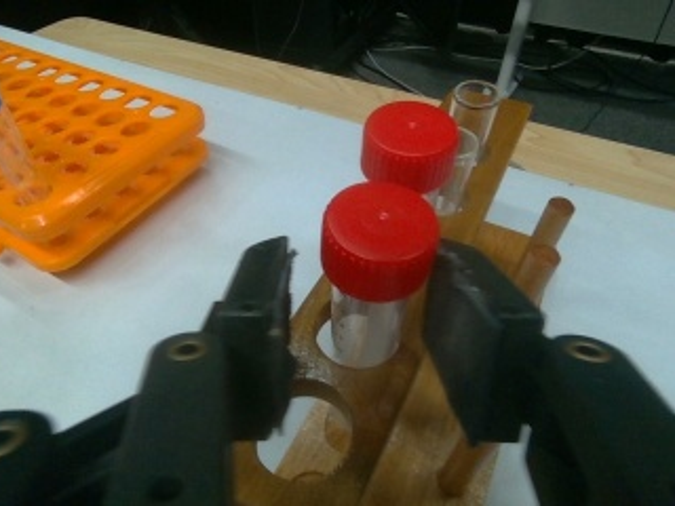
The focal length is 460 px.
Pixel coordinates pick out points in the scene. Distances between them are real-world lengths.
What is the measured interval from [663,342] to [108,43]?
0.56 metres

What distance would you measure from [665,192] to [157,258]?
1.089 ft

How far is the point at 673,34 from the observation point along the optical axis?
4.223 ft

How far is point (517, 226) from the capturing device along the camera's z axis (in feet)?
0.88

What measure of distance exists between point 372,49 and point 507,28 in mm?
573

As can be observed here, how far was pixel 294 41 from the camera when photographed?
149.5 centimetres

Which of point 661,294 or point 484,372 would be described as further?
point 661,294

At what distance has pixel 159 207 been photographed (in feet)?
0.91

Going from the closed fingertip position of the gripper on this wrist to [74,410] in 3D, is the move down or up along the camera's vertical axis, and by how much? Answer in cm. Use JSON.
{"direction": "down", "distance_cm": 6.1}

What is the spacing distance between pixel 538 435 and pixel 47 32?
0.65 metres

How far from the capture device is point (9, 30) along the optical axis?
0.47 m

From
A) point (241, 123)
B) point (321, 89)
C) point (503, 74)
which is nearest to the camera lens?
point (241, 123)

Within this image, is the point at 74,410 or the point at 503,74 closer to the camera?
the point at 74,410

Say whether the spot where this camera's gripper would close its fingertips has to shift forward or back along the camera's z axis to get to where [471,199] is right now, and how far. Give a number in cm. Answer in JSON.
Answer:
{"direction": "forward", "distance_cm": 4.1}

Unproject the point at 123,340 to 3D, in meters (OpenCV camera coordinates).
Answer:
(-0.102, 0.042, 0.214)

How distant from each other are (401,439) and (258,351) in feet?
0.37

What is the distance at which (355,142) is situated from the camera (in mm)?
327

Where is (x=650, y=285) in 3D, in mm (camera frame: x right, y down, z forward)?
(158, 17, 239)

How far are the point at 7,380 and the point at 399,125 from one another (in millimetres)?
209

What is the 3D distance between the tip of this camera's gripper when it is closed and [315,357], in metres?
0.02

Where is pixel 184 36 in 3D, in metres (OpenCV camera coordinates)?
(-0.491, -0.694, 1.440)

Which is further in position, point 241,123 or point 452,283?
point 241,123

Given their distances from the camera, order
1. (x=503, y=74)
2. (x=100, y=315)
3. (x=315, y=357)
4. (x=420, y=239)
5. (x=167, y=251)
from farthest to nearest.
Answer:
(x=503, y=74) > (x=167, y=251) > (x=100, y=315) > (x=315, y=357) > (x=420, y=239)

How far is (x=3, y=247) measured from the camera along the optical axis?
23.8 cm

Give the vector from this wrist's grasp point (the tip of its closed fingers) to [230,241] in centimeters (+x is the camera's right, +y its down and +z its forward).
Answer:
(-6.4, -1.3, 14.7)

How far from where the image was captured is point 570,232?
266 mm

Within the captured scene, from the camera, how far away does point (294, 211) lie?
0.28 m
